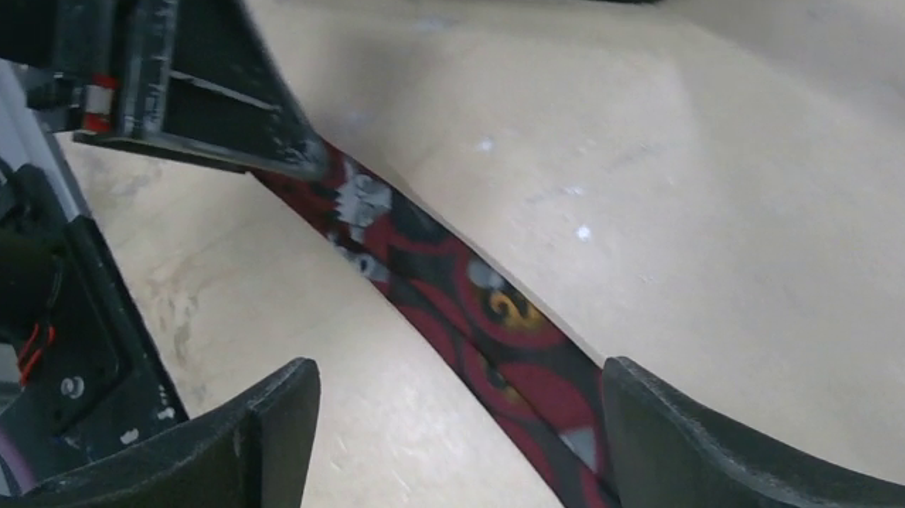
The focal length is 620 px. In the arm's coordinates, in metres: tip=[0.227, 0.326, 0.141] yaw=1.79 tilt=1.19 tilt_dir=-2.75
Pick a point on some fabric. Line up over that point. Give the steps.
Fabric: pixel (531, 377)
Going straight down, the gripper lands at: (574, 410)
Error right in the picture ≈ -0.018 m
Error up in the picture ≈ 0.015 m
Picture right, in the arm's axes = (cos(yaw), sin(yaw)) = (cos(1.79), sin(1.79)) = (-0.217, 0.976)
Picture up, in the arm's axes = (-sin(yaw), cos(yaw)) = (-0.976, -0.217)
Move = error right × picture right + error up × picture up = -0.018 × (-0.217, 0.976) + 0.015 × (-0.976, -0.217) = (-0.011, -0.021) m
New position = tip + move = (0.227, 0.326) + (-0.011, -0.021) = (0.216, 0.305) m
Length of the move = √((-0.011)² + (-0.021)²) = 0.024 m
Already lined up (within 0.02 m)? 0.024 ≥ 0.02, so no
